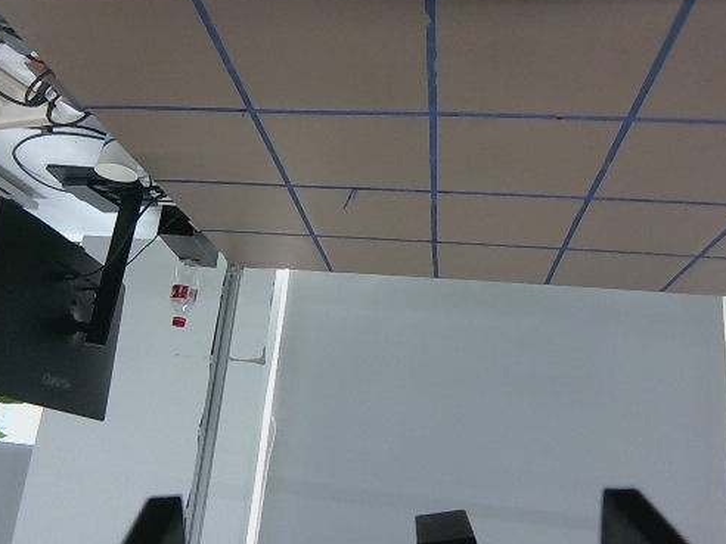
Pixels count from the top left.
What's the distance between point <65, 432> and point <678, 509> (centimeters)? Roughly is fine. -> About 220 cm
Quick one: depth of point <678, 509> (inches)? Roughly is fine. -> About 92 in
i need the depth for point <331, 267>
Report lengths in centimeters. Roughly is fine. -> About 151 cm
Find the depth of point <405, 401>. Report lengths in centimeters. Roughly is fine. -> About 256 cm
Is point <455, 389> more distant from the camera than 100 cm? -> Yes
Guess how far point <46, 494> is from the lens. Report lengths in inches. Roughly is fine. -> About 99 in
